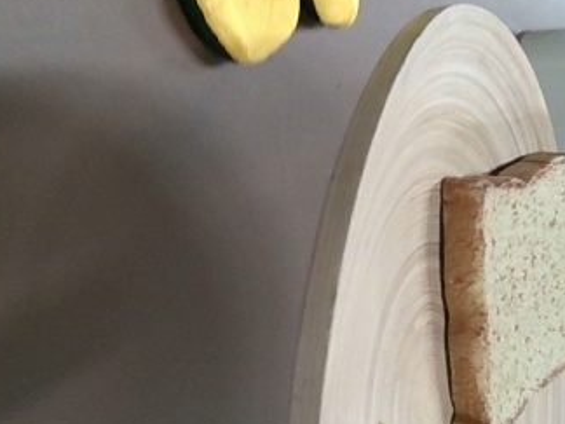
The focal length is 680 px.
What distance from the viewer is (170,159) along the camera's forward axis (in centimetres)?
31.4

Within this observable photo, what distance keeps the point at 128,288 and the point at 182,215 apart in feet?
0.150

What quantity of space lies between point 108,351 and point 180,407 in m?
0.056

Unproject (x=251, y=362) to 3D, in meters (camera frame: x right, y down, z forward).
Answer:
(-0.016, 0.083, 0.372)

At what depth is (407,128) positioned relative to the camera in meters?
0.212

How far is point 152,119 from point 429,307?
0.145 meters

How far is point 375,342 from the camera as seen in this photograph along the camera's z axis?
21.0cm

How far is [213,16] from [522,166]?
0.499 ft

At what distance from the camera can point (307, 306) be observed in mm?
143

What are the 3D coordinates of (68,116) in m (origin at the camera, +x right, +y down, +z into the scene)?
(-0.080, -0.036, 0.266)

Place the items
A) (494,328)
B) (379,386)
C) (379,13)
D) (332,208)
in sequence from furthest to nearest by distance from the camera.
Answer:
(379,13), (494,328), (379,386), (332,208)

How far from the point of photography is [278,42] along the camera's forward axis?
13.68 inches

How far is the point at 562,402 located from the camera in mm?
358

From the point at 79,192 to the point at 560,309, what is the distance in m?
0.220

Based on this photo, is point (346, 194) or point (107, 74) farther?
point (107, 74)

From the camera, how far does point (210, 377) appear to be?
13.42 inches

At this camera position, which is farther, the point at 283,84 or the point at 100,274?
the point at 283,84

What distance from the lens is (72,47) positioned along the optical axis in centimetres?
26.6

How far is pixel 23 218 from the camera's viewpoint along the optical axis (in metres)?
0.250

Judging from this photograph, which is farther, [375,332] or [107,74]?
[107,74]

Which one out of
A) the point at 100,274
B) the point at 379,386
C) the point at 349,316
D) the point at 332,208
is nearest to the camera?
the point at 332,208

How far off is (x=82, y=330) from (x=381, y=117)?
16.6 cm

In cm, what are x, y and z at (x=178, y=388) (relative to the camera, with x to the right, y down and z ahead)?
(-4.8, 8.3, 32.1)
